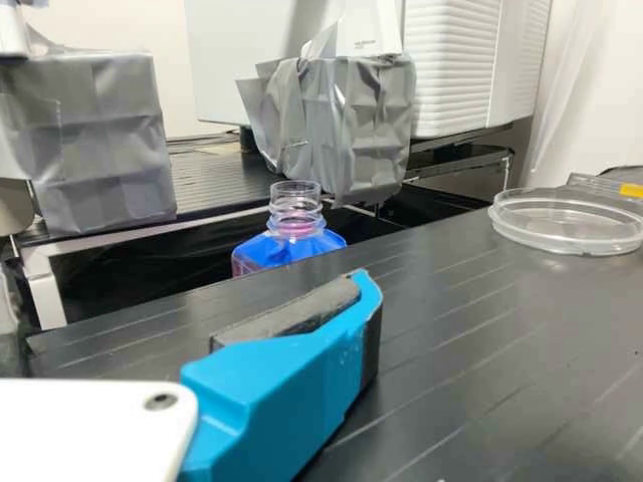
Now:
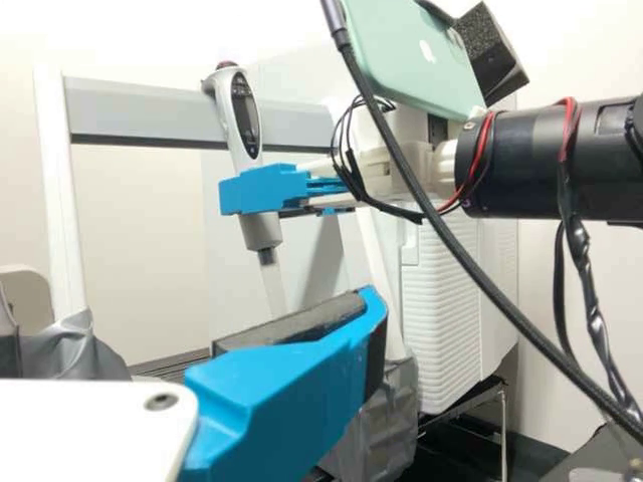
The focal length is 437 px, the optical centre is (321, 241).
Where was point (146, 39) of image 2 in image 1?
out of view
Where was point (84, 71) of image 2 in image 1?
out of view
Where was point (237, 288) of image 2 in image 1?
[219, 31]
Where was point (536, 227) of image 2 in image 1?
out of view
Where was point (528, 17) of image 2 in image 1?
out of view
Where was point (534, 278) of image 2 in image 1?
[565, 38]
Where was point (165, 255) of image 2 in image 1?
[143, 18]
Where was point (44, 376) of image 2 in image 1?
out of view
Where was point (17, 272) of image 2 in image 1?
out of view
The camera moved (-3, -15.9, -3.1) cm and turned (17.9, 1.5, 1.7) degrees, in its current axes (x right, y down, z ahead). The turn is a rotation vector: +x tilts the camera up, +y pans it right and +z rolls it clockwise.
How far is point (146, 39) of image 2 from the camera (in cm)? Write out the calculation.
In image 1: out of view, so can't triangulate
Depth by eye ~ 84.2 cm
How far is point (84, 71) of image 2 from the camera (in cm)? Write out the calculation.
In image 1: out of view, so can't triangulate
Depth by eye ~ 78.7 cm
